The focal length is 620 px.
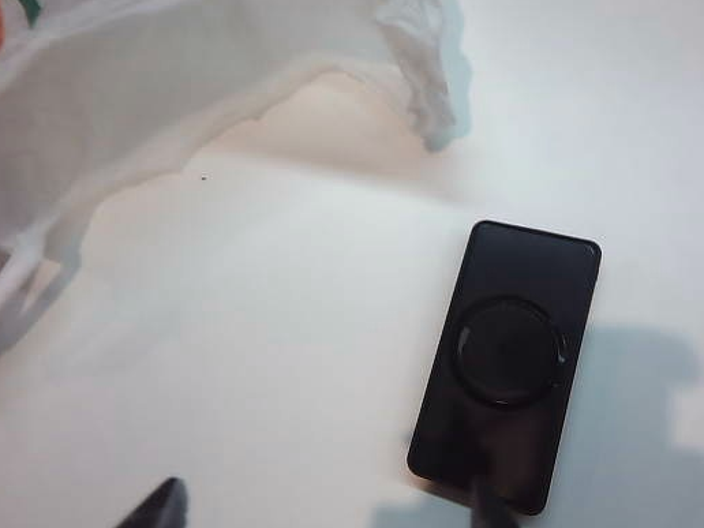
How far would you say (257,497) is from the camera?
35.1 cm

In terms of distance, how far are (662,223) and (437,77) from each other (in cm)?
14.7

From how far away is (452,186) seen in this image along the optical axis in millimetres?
372

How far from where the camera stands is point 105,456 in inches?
15.10

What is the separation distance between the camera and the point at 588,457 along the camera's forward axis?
1.013 feet

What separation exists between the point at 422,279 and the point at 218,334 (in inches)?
5.09

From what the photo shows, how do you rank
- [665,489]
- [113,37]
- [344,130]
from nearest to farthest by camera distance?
[665,489] < [113,37] < [344,130]

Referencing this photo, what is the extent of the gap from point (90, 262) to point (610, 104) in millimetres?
348

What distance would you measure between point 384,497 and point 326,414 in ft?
0.177

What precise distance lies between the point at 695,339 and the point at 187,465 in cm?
28.5

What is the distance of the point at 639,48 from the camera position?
36.4cm

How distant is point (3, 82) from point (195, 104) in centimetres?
12.5

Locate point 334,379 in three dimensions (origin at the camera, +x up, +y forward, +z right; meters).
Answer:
(-0.066, 0.357, -0.010)

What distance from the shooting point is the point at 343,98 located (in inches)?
16.25

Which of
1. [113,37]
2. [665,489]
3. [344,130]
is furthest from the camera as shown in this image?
[344,130]

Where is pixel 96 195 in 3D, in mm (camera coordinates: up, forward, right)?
(48, 441, -177)

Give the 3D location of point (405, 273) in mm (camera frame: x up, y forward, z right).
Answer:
(-6, 364, 32)

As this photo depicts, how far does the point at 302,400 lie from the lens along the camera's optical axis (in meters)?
0.359

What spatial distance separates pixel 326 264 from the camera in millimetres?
380

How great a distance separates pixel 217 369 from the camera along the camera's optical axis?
379 millimetres

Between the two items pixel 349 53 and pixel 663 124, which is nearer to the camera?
pixel 663 124

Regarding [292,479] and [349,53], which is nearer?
[292,479]

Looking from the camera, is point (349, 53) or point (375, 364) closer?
point (375, 364)
